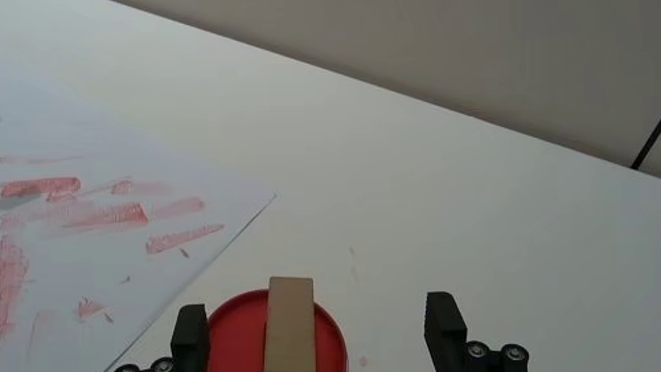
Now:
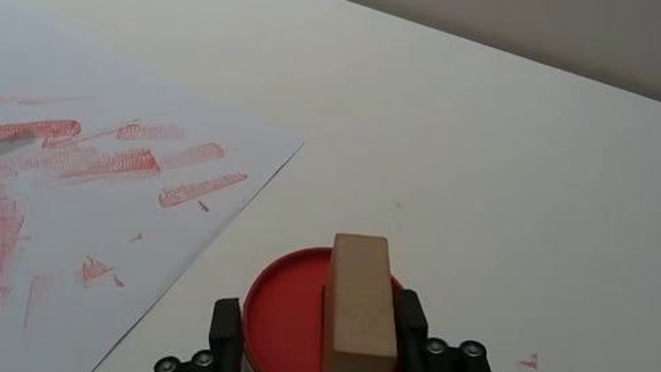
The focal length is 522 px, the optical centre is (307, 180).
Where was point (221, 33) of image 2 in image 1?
[206, 98]
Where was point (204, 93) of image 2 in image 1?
[189, 152]
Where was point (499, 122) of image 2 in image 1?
[449, 176]
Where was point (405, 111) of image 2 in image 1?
[366, 168]
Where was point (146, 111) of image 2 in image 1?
[137, 169]
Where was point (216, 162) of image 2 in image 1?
[197, 213]
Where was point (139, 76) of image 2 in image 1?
[132, 137]
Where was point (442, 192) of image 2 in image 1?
[394, 239]
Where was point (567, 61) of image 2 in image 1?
[515, 120]
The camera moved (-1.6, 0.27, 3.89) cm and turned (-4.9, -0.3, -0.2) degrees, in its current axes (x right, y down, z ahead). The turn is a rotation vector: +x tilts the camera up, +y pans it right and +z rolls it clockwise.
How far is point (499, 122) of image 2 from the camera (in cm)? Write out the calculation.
In image 1: (449, 176)
Lens distortion: small
With the camera's turn undone = (449, 176) rotated by (4.9, 0.3, 0.2) degrees = (453, 132)
Parallax in x = 453 - 499 = -46 px
Pixels from centre = 453 - 307 = 146 px
Depth = (focal length × move right - pixels from centre × move ahead) / parallax = (522 × (-1.6) - 146 × 3.89) / (-46) = (-835.2 - 567.94) / (-46) = -1403.14 / (-46) = 30.5 cm
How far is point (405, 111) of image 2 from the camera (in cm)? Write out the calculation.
In image 1: (366, 168)
Lens distortion: small
With the camera's turn undone = (366, 168) rotated by (4.9, 0.3, 0.2) degrees = (369, 123)
Parallax in x = 369 - 405 = -36 px
Pixels from centre = 369 - 307 = 62 px
Depth = (focal length × move right - pixels from centre × move ahead) / parallax = (522 × (-1.6) - 62 × 3.89) / (-36) = (-835.2 - 241.18) / (-36) = -1076.38 / (-36) = 29.9 cm
